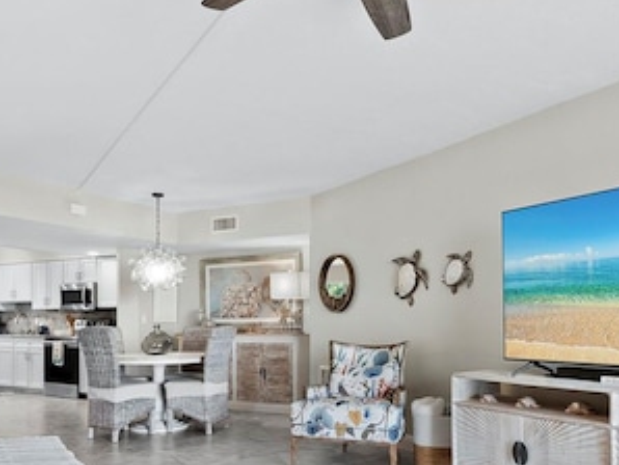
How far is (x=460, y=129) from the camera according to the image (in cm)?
412

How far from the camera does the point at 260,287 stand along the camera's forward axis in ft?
23.5

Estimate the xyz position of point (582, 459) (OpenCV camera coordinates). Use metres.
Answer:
(1.35, 1.12, 2.66)

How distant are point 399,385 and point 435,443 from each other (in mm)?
549

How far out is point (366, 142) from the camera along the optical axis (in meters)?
4.41

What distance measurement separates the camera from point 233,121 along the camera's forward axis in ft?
13.1

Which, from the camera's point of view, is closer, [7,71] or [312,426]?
[7,71]

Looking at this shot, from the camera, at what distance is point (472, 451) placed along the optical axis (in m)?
3.25

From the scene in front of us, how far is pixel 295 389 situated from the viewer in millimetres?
6482

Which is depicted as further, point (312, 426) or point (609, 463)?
point (312, 426)

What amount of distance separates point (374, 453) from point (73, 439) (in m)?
2.73

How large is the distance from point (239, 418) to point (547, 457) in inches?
161

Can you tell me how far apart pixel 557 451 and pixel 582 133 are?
73.1 inches

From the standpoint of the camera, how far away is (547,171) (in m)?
3.67

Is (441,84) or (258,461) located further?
(258,461)

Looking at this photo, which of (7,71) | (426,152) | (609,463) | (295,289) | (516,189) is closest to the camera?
(609,463)

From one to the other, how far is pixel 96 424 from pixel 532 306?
3.89m

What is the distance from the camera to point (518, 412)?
9.93 feet

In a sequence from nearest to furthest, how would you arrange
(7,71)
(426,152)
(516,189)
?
(7,71) → (516,189) → (426,152)

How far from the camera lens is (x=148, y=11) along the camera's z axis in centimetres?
266

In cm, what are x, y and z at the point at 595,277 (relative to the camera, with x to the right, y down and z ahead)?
(153, 25, 302)

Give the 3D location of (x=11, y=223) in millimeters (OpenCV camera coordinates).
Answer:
(-2720, -41, 5512)

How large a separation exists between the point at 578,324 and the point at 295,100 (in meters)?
2.09
